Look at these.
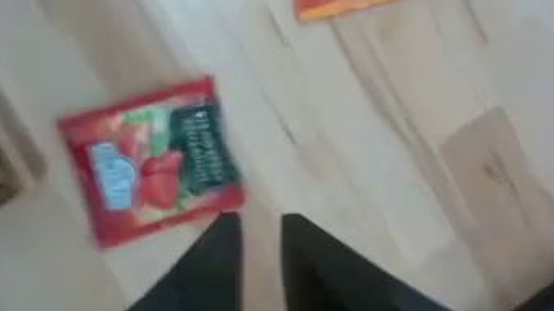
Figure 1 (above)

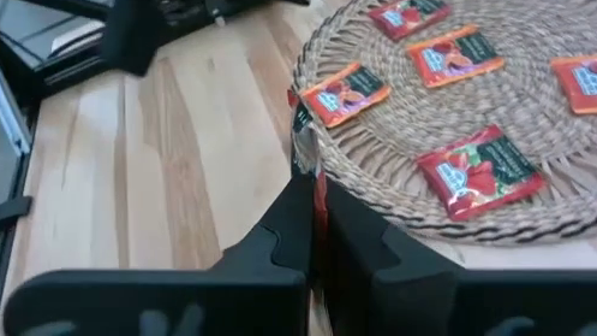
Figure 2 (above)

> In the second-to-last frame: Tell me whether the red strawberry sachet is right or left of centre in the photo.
Left
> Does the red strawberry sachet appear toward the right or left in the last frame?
Right
